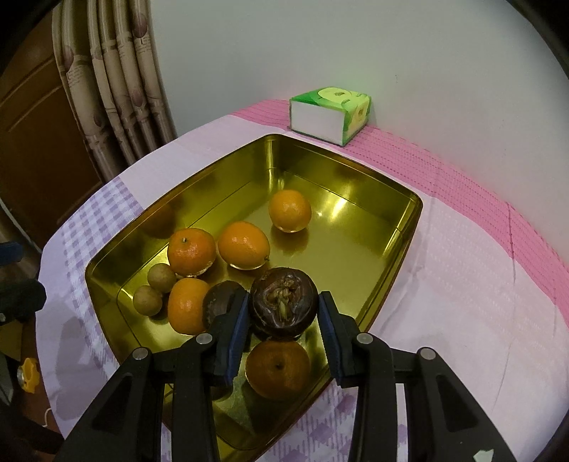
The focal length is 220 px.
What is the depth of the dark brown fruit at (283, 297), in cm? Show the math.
Real span: about 3.9 cm
Endpoints: (280, 339), (286, 267)
Span in the image = sqrt((286 - 280)^2 + (339 - 267)^2) = 72 px
Depth = focal length * real span / span in the image = 220 * 3.9 / 72 = 11.9 cm
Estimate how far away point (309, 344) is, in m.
0.14
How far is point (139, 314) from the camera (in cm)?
14.8
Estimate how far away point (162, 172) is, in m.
0.27
